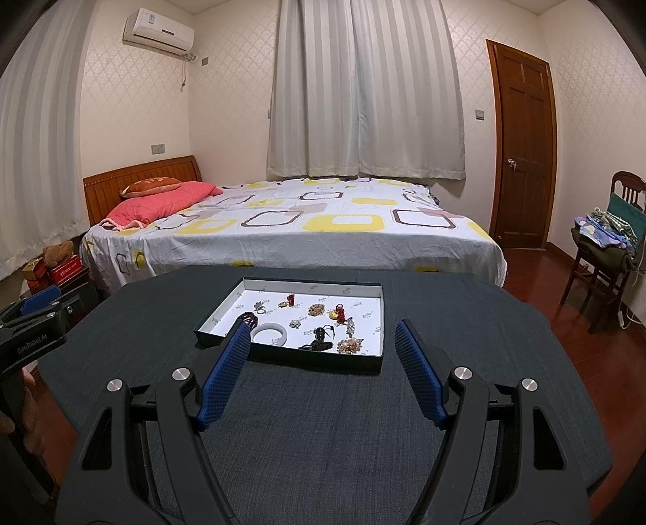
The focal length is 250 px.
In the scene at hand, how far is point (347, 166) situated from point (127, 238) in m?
1.621

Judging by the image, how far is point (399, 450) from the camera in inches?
8.71

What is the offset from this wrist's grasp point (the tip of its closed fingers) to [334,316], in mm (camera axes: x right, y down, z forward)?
(21, 71, 342)

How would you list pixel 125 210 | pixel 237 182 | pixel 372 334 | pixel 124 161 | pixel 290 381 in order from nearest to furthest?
1. pixel 290 381
2. pixel 372 334
3. pixel 125 210
4. pixel 124 161
5. pixel 237 182

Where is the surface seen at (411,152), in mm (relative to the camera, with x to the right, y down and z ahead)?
(700, -863, 1762)

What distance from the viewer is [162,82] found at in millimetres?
1482

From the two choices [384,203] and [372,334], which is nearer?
[372,334]

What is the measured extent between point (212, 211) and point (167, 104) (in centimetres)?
155.7

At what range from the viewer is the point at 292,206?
1139mm

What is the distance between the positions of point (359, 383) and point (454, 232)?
57.4 cm

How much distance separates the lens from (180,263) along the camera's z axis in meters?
0.839

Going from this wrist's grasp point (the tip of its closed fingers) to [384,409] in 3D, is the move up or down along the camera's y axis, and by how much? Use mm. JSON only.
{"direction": "down", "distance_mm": 161}

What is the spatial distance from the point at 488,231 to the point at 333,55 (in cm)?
207.8

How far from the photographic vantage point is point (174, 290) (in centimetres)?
60.9

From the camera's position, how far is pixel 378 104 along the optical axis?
1657 mm

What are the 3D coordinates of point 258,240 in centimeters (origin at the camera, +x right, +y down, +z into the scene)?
(-20.6, -6.3, 77.4)

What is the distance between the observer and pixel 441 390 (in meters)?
0.068

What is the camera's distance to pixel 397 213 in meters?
0.896

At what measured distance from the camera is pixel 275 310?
19.86 inches

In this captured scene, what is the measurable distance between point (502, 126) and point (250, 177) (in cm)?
238.4

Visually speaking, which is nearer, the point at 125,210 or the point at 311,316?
the point at 311,316

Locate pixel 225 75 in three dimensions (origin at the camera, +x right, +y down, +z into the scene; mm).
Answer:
(-937, -1783, 1768)

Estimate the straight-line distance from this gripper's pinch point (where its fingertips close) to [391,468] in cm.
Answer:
22.4

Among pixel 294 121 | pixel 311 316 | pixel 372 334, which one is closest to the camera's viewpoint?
pixel 372 334

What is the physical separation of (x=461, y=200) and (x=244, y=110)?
2113 millimetres

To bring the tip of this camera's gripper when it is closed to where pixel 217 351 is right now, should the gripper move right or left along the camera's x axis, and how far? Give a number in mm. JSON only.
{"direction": "left", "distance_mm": 43}

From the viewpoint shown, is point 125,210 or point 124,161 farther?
point 124,161
